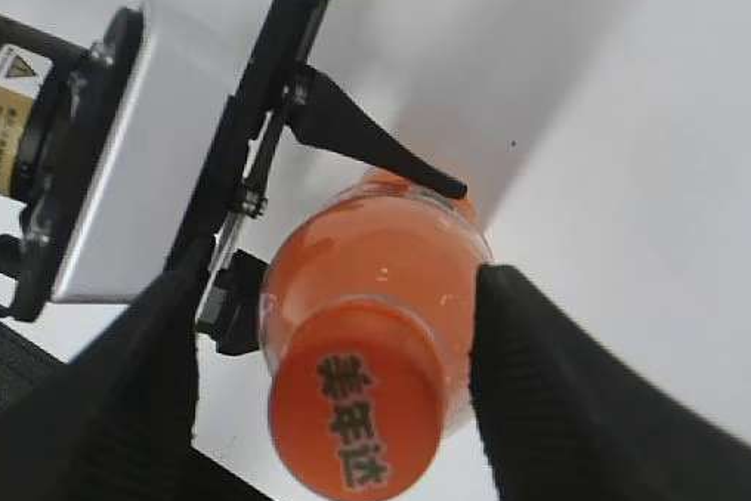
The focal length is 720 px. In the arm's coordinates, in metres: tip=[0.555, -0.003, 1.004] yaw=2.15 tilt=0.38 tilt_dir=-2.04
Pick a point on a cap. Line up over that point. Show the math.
Cap: pixel (354, 417)
Going straight down, the gripper lands at: (340, 316)
Error right in the picture ≈ 0.003 m
Error up in the picture ≈ -0.015 m
Picture right, in the arm's axes = (cos(yaw), sin(yaw)) = (cos(2.15), sin(2.15)) = (-0.547, 0.837)
Picture up, in the arm's axes = (-sin(yaw), cos(yaw)) = (-0.837, -0.547)
Move = error right × picture right + error up × picture up = 0.003 × (-0.547, 0.837) + (-0.015) × (-0.837, -0.547) = (0.011, 0.011) m
Goal = tip + move = (0.555, -0.003) + (0.011, 0.011) = (0.566, 0.008) m
Length of the move = √(0.011² + 0.011²) = 0.016 m
Already lined up (within 0.02 m)? 0.016 < 0.02, so yes
